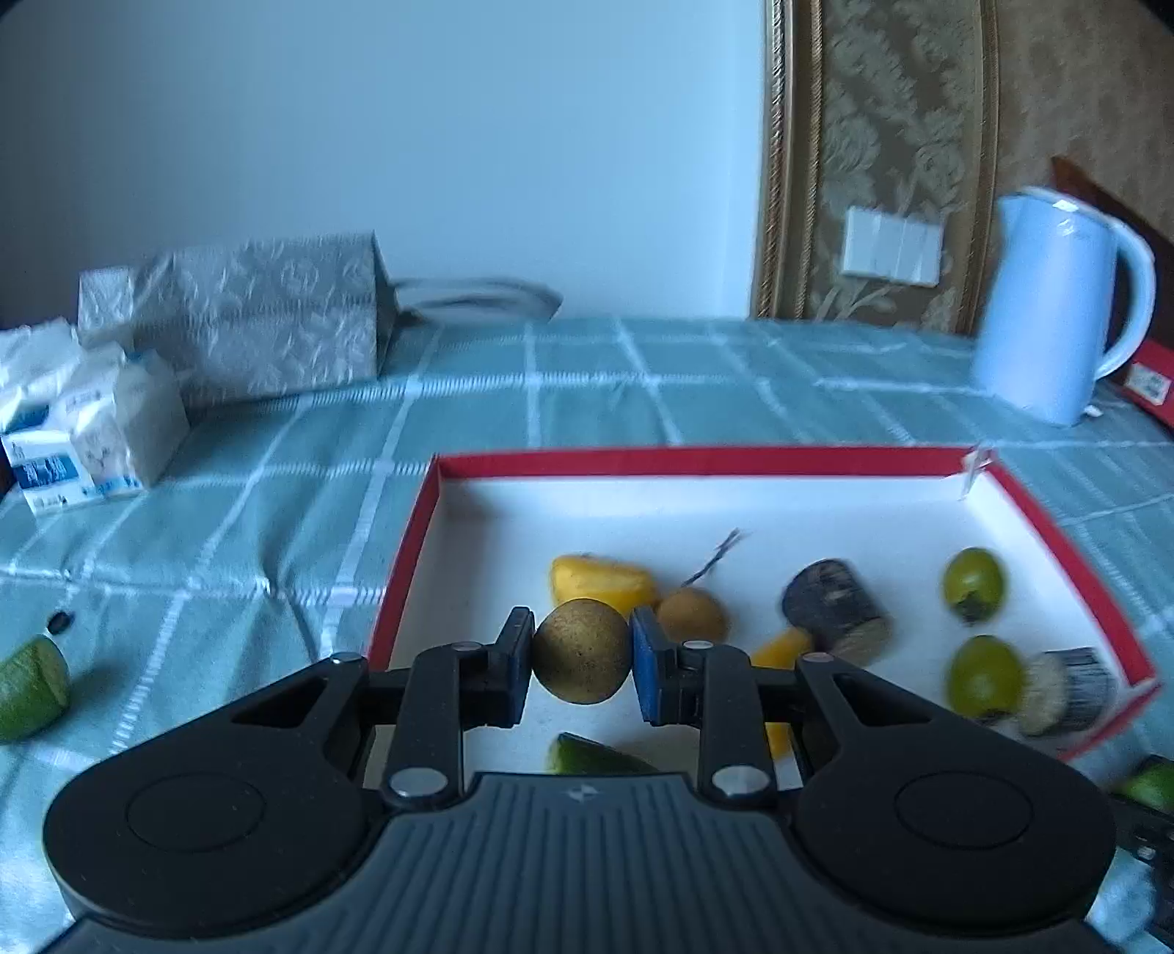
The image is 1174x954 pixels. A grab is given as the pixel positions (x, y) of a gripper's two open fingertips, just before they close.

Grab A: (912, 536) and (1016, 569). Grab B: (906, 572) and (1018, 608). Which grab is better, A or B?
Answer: B

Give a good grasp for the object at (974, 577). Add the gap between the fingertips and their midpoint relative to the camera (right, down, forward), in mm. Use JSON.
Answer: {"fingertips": [[895, 589], [1030, 622]], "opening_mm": 79, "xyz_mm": [178, 54, 204]}

